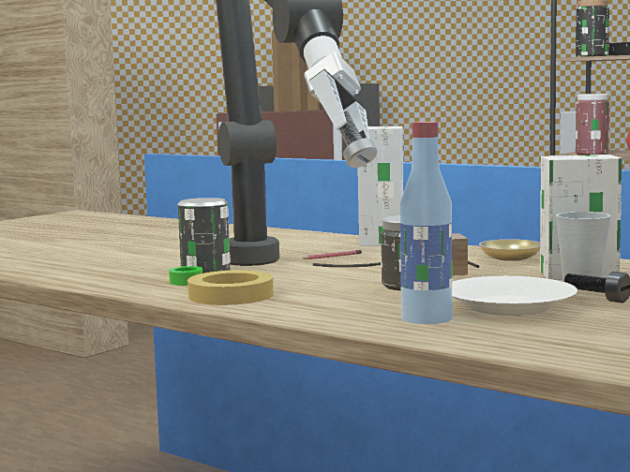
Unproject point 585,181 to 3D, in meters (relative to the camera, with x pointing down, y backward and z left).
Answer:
(-0.075, -1.360, -0.369)

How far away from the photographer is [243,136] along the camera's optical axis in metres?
1.532

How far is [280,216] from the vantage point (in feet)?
7.362

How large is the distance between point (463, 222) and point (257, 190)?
54.9cm

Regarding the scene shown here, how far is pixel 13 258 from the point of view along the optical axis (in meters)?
1.688

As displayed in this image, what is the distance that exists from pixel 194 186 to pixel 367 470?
0.781 meters

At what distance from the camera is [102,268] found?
5.148 feet

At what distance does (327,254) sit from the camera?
160.8 cm

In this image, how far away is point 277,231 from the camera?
1.907m

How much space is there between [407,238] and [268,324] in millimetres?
192

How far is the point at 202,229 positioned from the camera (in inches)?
57.45

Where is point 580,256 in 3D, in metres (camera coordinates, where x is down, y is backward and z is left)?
(0.026, -1.303, -0.347)

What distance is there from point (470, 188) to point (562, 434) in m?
0.497

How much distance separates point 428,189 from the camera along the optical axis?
1.136m

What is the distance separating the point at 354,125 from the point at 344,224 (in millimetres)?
978

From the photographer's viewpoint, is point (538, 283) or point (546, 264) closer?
point (538, 283)

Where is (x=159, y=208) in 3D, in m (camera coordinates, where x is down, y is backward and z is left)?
(-0.069, -2.487, 0.385)

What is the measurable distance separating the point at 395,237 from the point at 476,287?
0.419ft

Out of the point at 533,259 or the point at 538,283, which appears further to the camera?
the point at 533,259

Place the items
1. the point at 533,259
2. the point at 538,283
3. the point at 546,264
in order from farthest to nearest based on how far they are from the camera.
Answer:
1. the point at 533,259
2. the point at 546,264
3. the point at 538,283

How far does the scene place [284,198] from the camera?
2.230 metres

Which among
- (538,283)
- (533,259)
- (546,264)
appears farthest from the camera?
(533,259)
